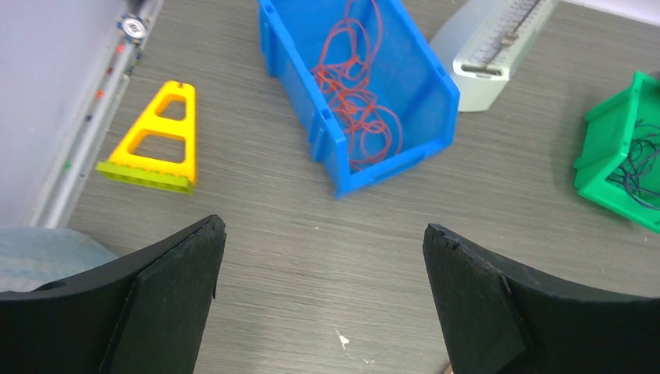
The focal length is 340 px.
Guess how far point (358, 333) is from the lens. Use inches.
about 14.7 in

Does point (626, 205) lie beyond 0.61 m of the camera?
no

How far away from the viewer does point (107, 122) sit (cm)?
about 40.7 cm

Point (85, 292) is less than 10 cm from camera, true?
yes

